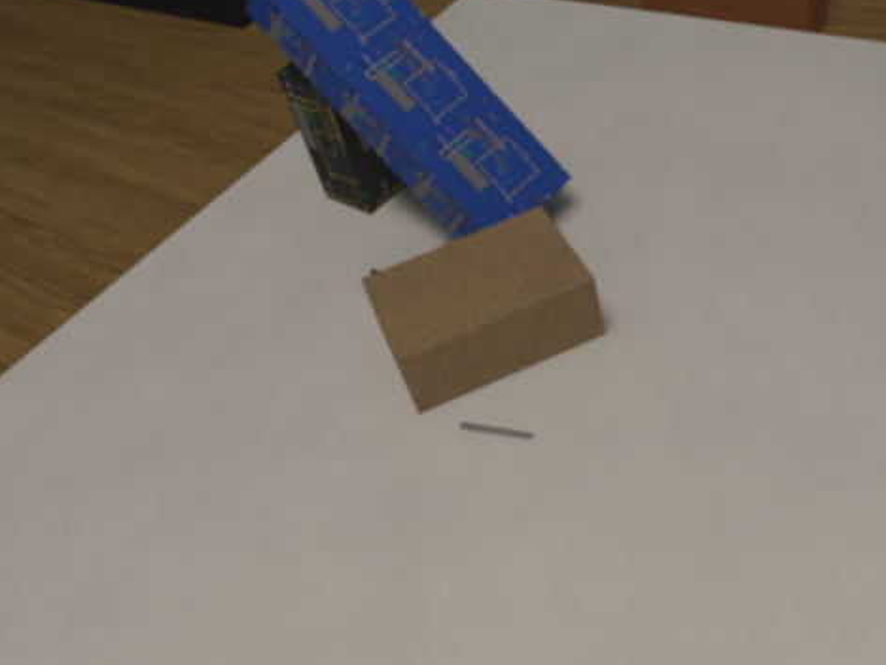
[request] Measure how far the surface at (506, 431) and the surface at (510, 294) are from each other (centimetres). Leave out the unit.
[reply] 6.8
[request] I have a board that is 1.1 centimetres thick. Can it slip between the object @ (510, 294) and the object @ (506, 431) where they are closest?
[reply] yes
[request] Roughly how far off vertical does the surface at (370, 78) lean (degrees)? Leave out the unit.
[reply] 46
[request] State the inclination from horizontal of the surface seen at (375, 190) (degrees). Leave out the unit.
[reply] 90
